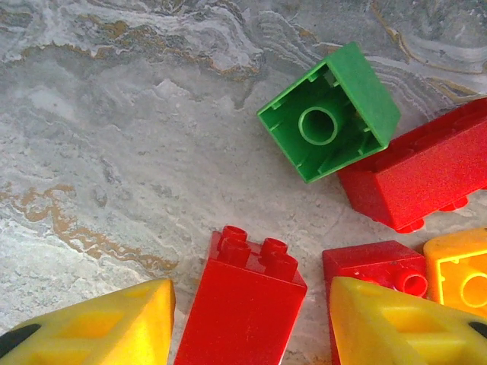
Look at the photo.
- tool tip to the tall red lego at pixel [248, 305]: 0.3 centimeters
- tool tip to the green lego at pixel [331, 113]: 6.1 centimeters
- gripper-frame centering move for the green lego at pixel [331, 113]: right 2.4 centimeters / up 5.1 centimeters
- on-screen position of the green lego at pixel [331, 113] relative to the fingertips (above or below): above
